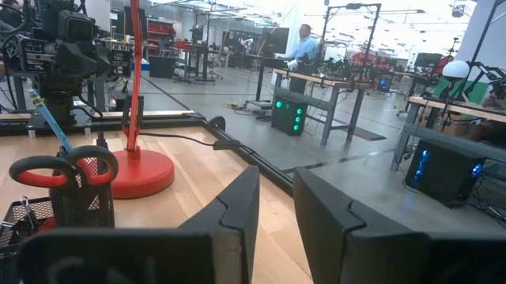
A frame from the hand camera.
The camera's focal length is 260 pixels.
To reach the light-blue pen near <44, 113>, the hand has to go left.
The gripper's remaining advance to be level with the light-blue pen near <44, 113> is 18 centimetres.
